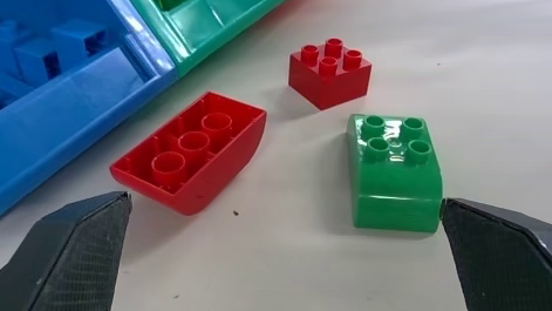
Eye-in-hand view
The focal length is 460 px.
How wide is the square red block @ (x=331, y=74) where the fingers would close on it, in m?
0.041 m
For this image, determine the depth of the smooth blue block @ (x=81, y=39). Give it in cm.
19.2 cm
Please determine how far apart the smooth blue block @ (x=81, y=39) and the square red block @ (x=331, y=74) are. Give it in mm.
117 mm
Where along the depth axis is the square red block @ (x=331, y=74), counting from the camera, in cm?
23.0 cm
